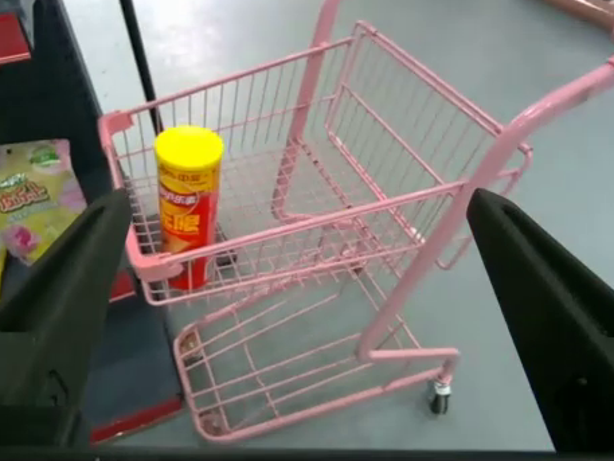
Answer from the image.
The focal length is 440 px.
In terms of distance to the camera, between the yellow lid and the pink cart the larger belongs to the pink cart.
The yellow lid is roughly 66 millimetres across.
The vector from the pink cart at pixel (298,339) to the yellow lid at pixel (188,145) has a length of 828 millimetres.
